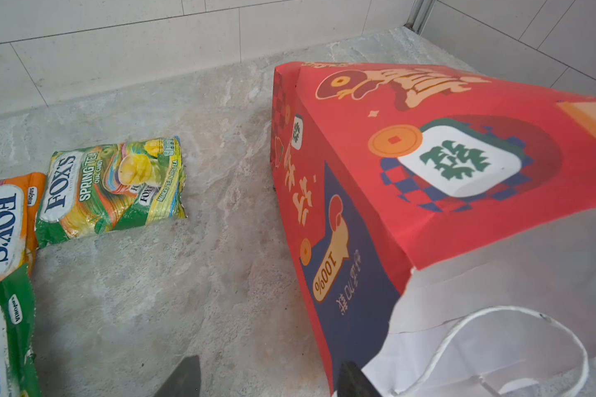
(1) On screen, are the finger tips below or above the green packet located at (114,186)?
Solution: The finger tips appear below the green packet located at (114,186) in the image.
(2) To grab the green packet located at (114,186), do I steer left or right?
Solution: I'm going with left.
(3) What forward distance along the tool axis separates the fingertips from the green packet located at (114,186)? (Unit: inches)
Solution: 7.6 in ahead.
